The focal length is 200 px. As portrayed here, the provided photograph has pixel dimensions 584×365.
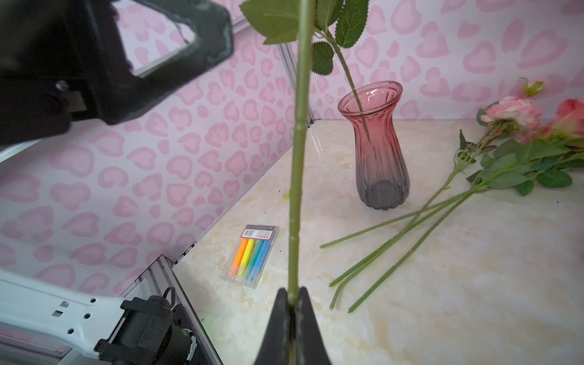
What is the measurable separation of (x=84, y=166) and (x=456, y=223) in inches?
30.81

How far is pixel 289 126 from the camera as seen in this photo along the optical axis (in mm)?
864

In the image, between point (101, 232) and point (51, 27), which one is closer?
point (51, 27)

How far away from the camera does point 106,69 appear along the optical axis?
8.9cm

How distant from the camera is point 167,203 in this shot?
0.61 metres

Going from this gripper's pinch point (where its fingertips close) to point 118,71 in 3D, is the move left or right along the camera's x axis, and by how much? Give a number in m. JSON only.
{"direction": "left", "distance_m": 0.077}

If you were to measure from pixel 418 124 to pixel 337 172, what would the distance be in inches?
10.34

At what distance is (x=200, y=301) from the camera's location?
449mm

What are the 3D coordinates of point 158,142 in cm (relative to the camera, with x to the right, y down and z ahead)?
(-36.5, -10.6, 56.5)

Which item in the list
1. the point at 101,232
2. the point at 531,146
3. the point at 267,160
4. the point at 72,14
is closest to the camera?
the point at 72,14

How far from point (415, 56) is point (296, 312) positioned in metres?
0.66

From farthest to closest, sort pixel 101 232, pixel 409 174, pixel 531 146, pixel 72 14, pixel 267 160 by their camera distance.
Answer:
pixel 267 160
pixel 101 232
pixel 409 174
pixel 531 146
pixel 72 14

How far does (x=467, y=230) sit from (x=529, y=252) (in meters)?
0.07

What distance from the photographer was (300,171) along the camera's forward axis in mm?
65

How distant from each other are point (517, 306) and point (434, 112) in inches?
18.90

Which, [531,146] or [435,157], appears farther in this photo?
[435,157]

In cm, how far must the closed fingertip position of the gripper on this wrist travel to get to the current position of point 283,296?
1.0

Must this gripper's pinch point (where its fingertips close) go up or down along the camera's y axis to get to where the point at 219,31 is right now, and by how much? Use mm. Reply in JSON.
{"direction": "up", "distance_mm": 104}

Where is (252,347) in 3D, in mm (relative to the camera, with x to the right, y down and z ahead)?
(-64, 259, 344)

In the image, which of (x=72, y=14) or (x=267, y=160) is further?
(x=267, y=160)

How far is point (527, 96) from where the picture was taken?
0.42 meters

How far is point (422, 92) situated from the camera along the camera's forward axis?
0.57 meters

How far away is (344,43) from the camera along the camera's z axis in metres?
0.22

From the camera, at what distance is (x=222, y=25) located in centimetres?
7.7

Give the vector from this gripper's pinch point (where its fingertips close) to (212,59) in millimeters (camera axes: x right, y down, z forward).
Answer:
(-30, -97, -13)

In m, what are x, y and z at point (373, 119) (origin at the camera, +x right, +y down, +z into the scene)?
(0.129, -0.092, 0.314)
